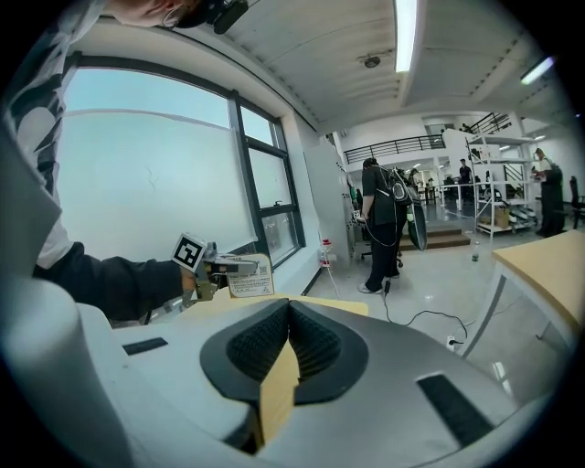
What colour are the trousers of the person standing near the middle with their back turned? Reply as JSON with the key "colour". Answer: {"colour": "black"}
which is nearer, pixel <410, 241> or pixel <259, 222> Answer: pixel <259, 222>
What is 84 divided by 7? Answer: It's 12.
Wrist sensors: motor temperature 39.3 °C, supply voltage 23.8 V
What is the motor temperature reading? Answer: 39.3 °C
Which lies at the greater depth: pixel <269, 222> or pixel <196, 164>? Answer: pixel <269, 222>
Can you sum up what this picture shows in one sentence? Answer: A fisheye view from a gripper shows a bright indoor workspace with large windows, a table, shelving and several people standing around.
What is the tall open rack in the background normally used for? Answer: It is used for storing things on its shelves.
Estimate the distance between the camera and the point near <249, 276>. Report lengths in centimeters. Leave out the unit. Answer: 35.0
